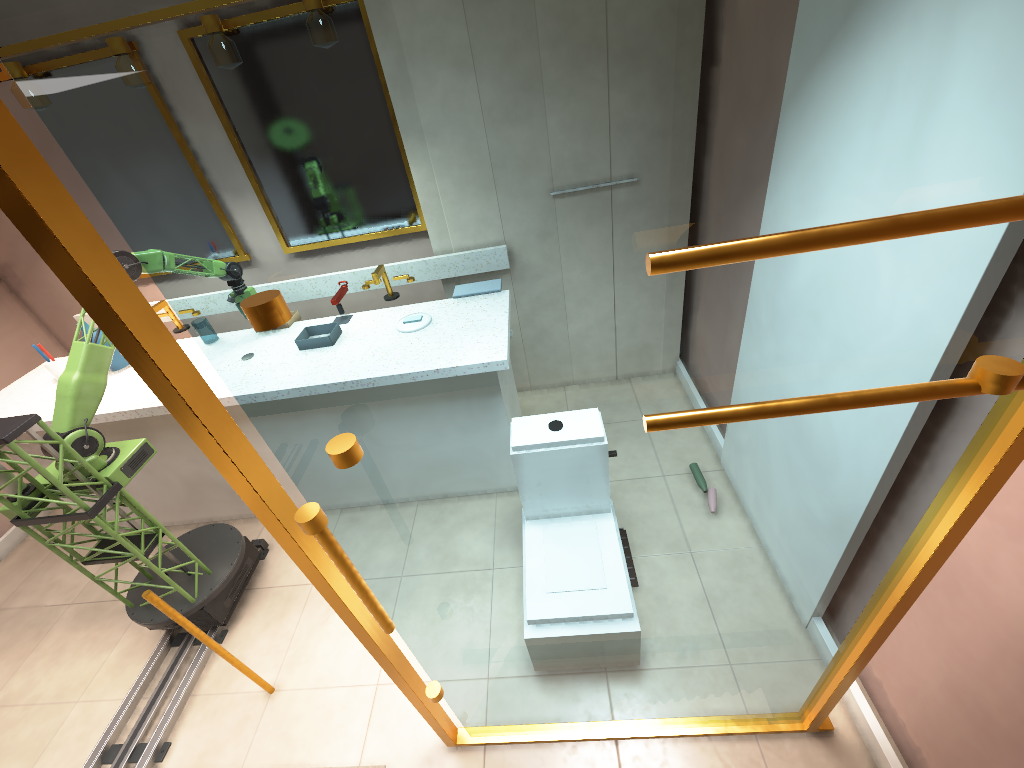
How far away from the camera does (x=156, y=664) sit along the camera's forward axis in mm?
1919

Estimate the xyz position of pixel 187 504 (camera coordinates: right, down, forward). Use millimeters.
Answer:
(-1853, 688, 2490)

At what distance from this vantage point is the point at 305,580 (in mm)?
2163

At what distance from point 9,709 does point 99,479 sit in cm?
131.4

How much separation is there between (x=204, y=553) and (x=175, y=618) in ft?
2.56

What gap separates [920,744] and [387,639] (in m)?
1.54

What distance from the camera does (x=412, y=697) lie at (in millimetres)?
1255

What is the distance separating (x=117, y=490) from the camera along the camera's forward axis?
5.275 ft

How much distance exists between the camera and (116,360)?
2241mm

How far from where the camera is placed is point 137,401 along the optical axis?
197.4 cm

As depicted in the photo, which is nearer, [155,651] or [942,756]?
[942,756]

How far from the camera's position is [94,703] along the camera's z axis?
1.85m

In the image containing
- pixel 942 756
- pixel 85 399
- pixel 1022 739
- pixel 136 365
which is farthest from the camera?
pixel 85 399

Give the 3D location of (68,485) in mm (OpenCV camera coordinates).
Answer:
(-1499, 343, 1473)

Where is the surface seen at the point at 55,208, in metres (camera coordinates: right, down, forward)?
(-0.493, -0.190, 0.471)

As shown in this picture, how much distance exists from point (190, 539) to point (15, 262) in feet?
7.54

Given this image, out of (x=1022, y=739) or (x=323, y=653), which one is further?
(x=323, y=653)

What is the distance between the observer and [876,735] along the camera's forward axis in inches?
51.58

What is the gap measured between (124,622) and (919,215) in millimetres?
3167

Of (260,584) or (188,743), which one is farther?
(260,584)

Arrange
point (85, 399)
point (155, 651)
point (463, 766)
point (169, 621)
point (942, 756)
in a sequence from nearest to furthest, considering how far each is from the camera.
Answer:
point (942, 756), point (463, 766), point (85, 399), point (169, 621), point (155, 651)

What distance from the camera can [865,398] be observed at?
1.835ft

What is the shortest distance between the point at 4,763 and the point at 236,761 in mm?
1010
